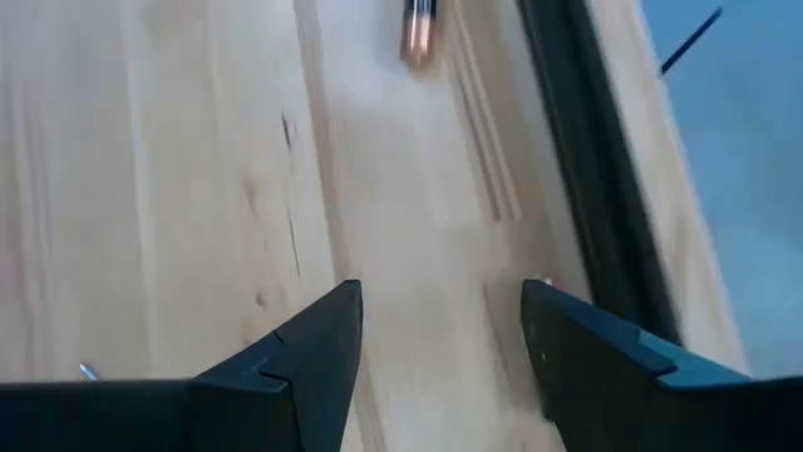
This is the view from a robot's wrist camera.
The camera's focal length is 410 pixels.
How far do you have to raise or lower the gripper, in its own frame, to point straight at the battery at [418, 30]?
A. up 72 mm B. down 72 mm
A
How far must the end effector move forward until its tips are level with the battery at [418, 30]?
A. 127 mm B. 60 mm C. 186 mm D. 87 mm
D
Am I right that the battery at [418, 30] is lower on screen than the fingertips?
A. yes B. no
B
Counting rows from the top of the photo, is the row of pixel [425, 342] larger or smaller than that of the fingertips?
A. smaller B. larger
B
